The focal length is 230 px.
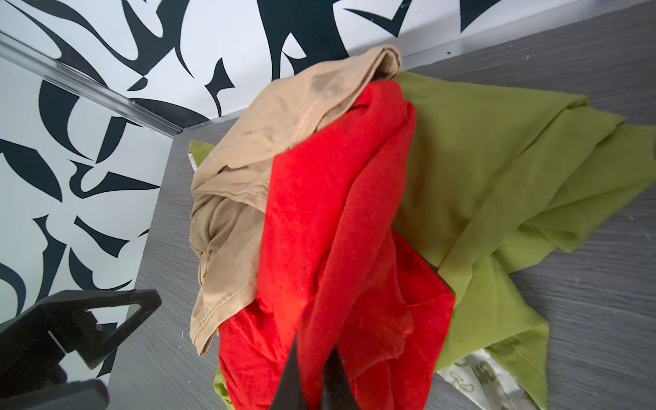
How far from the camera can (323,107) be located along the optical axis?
6.83 inches

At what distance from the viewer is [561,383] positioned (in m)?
0.14

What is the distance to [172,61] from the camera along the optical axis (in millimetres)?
384

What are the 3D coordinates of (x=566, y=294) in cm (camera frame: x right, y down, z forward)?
(16.7, 5.4, 15.1)

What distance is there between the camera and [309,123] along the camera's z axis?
17.9cm

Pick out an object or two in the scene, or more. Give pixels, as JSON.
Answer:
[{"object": "red cloth", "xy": [319, 213]}]

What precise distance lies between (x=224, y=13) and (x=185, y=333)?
1.450 ft

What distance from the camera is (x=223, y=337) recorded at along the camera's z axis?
23.5cm

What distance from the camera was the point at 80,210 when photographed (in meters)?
0.51

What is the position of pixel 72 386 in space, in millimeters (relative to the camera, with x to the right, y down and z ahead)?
(-123, 86, 117)

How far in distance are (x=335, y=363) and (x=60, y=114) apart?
702mm

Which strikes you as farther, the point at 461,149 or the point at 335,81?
the point at 335,81

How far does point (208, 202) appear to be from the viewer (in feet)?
0.94

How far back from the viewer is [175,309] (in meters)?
0.41

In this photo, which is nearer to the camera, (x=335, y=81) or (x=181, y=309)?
(x=335, y=81)

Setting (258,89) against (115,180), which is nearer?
(258,89)

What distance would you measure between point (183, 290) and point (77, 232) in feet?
1.03
